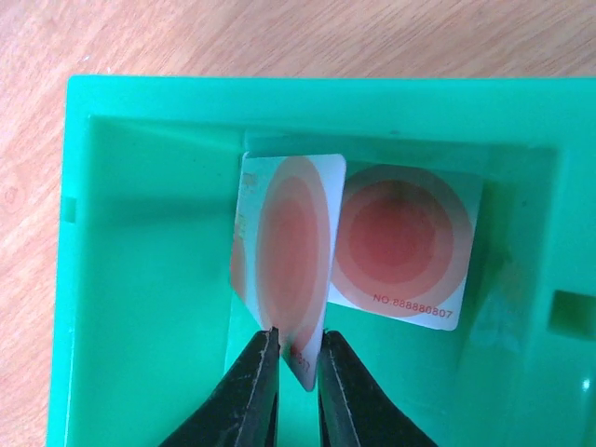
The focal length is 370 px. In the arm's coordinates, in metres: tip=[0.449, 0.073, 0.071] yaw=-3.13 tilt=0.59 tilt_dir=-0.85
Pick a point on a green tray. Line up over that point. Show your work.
Green tray: pixel (154, 323)
Where the gripper would land: (297, 350)
Gap right in the picture ≈ -0.056 m
Gap up in the picture ≈ -0.001 m
Picture right, in the arm's axes = (cos(yaw), sin(yaw)) = (cos(-3.13), sin(-3.13)) = (-1.000, -0.012)
Picture up, in the arm's axes = (-sin(yaw), cos(yaw)) = (0.012, -1.000)
Move = gap right · picture right + gap up · picture up = -0.056 · (-1.000, -0.012) + (-0.001) · (0.012, -1.000) = (0.056, 0.002) m
Target = tip + move = (0.449, 0.073) + (0.056, 0.002) = (0.505, 0.075) m
Length of the move = √(0.056² + 0.002²) = 0.056 m
Lined up to begin with (within 0.02 m)? 0.056 ≥ 0.02, so no
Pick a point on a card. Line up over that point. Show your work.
Card: pixel (408, 218)
Where the gripper would land: (297, 350)
Gap right in the picture ≈ 0.021 m
Gap up in the picture ≈ 0.034 m
Picture right, in the arm's axes = (cos(yaw), sin(yaw)) = (cos(-3.13), sin(-3.13)) = (-1.000, -0.012)
Picture up, in the arm's axes = (-sin(yaw), cos(yaw)) = (0.012, -1.000)
Move = gap right · picture right + gap up · picture up = 0.021 · (-1.000, -0.012) + 0.034 · (0.012, -1.000) = (-0.021, -0.034) m
Target = tip + move = (0.449, 0.073) + (-0.021, -0.034) = (0.428, 0.039) m
Length of the move = √((-0.021)² + (-0.034)²) = 0.040 m
Lined up to begin with (within 0.02 m)? 0.040 ≥ 0.02, so no
